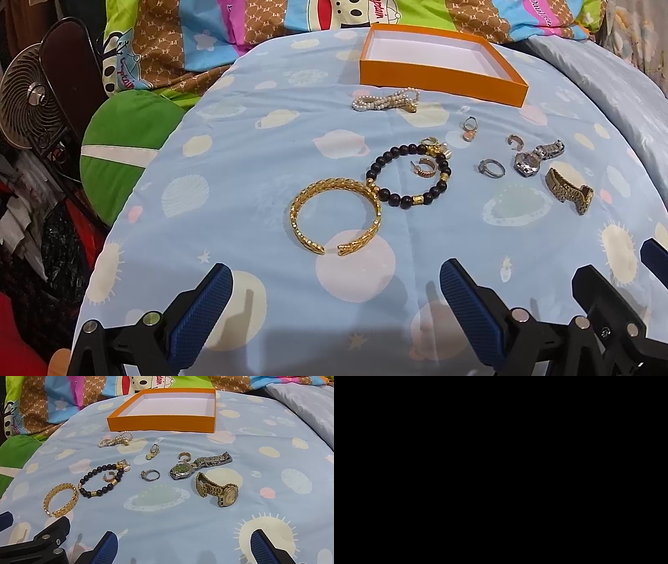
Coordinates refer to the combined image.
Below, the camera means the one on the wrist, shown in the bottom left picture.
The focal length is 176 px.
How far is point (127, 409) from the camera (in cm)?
37.3
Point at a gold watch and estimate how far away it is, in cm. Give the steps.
Location: (218, 489)
Opposite edges: (195, 484), (236, 498)
Span in the image = sqrt((236 - 195)**2 + (498 - 484)**2) = 43 px
True span ~ 4.9 cm
Depth = focal length * true span / span in the image = 176 * 4.9 / 43 = 20.1 cm
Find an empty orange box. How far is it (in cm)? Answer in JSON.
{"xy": [161, 423], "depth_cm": 29.4}
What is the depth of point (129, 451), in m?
0.267
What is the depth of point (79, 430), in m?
0.351
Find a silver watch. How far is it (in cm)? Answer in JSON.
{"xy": [199, 465], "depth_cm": 22.6}
